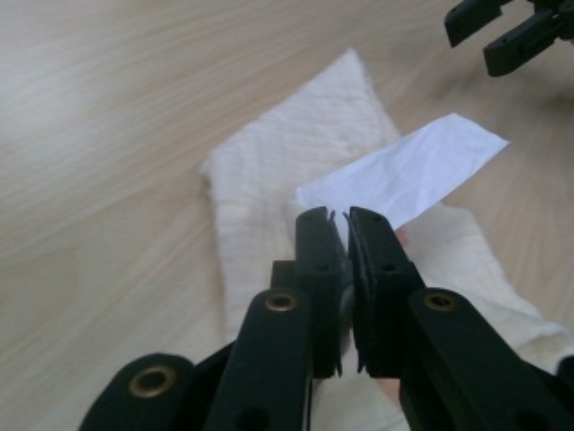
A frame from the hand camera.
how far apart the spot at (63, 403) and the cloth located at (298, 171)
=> My estimate is 138 mm.
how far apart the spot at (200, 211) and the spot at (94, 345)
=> My estimate is 75 mm.
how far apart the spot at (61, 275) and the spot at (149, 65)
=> My estimate is 159 mm.
